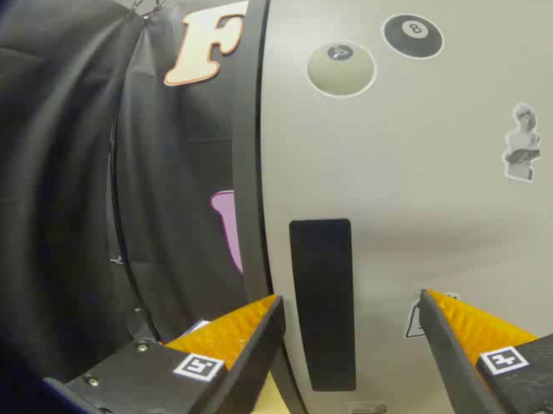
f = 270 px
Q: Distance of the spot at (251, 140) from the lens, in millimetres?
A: 153 mm
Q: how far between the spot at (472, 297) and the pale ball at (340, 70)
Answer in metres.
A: 0.193 m
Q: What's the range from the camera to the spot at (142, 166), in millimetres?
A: 458 mm
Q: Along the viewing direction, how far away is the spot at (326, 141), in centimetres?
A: 15.1 cm
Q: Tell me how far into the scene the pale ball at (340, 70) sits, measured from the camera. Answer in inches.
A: 5.6 in
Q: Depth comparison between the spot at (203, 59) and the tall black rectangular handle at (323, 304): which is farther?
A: the spot at (203, 59)
